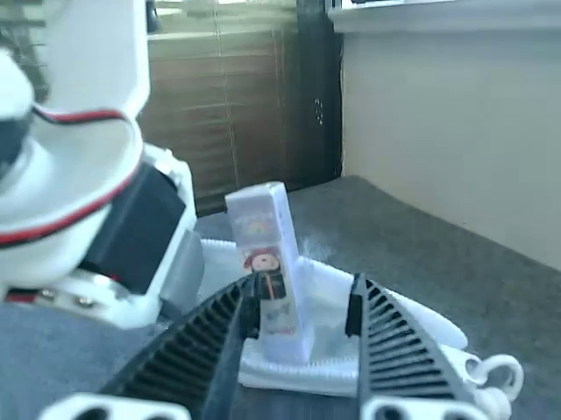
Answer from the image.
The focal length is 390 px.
point (493, 310) distance from viewpoint: 38 cm
point (214, 367) depth estimate: 9 cm
viewer distance to point (436, 230): 53 cm
point (236, 164) distance from lens: 63 cm
depth difference (point (252, 171) farther than point (522, 181)): 20 cm
point (39, 387) depth (from camera): 33 cm
